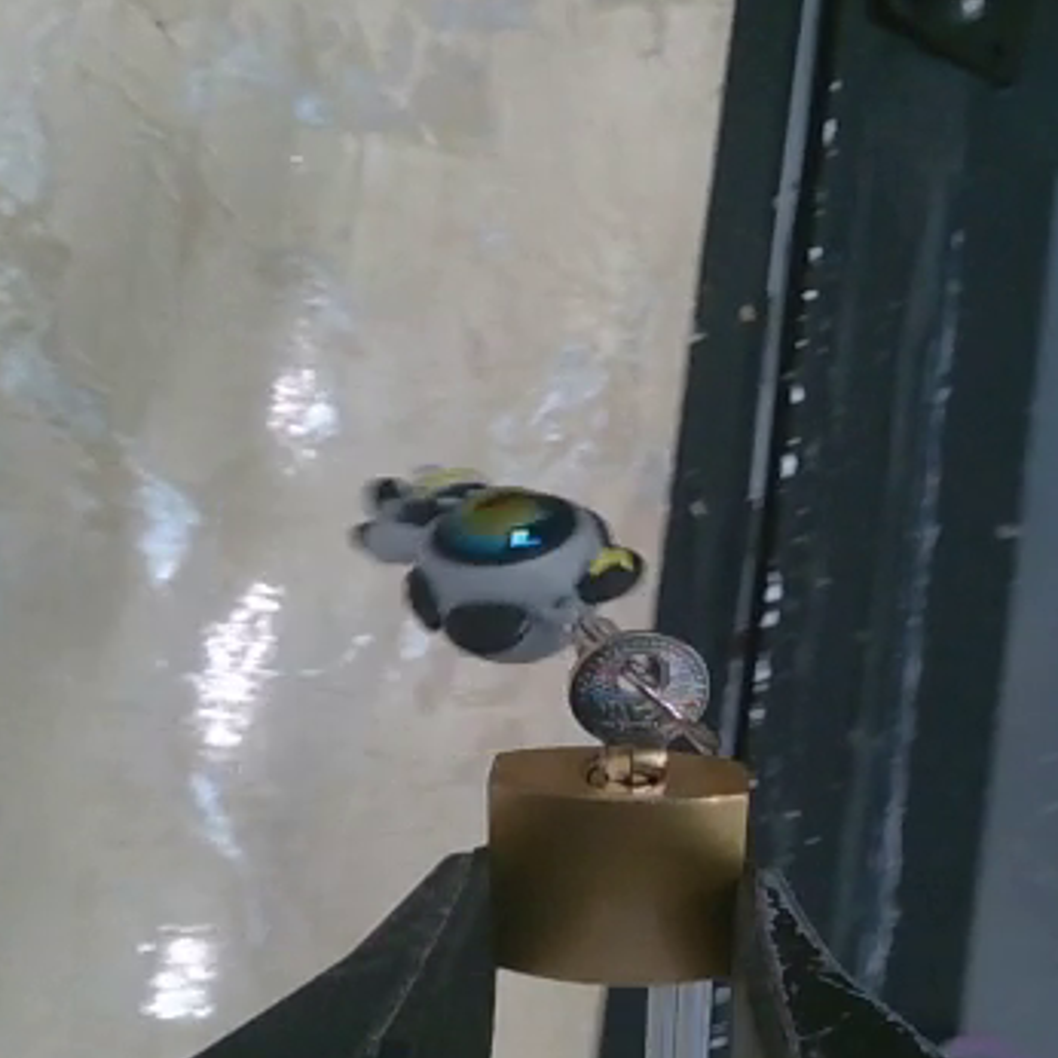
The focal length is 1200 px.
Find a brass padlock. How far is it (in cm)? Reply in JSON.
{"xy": [613, 842], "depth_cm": 13.3}
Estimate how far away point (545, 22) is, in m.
0.334
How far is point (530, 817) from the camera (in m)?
0.133
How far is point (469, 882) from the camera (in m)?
0.132
